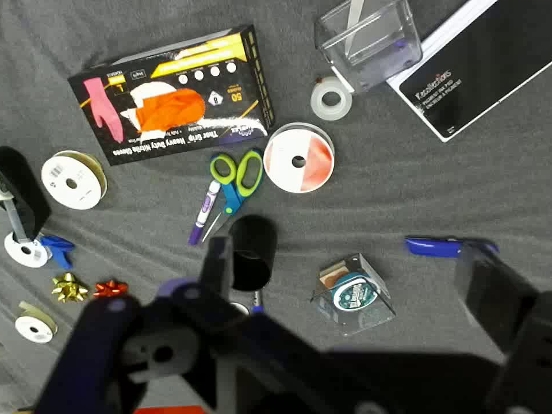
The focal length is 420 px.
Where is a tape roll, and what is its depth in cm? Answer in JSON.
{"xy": [330, 112], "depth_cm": 57.3}
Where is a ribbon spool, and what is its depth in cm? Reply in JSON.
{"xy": [298, 146], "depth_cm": 59.2}
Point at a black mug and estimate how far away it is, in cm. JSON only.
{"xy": [253, 244], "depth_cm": 62.7}
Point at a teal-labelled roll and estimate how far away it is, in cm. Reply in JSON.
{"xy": [356, 294], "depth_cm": 69.0}
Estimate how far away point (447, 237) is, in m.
0.667
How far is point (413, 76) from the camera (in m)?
0.530
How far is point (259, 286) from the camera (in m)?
0.644
